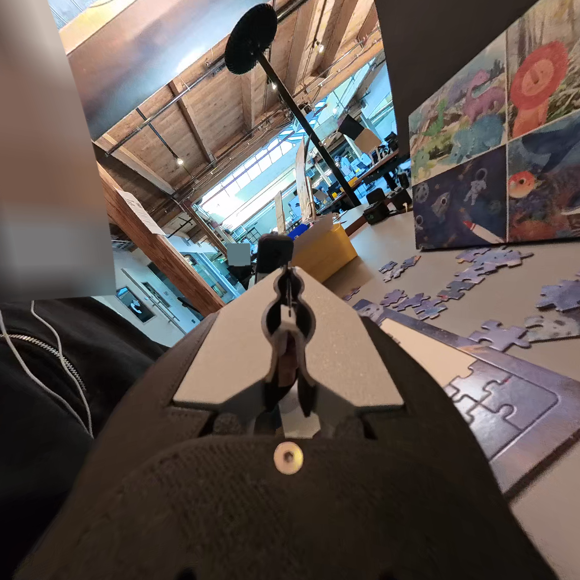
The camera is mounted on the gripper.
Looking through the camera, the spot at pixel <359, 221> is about 95 cm away.
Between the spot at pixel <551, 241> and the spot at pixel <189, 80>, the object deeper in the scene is the spot at pixel <189, 80>.
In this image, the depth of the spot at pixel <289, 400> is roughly 32 cm.
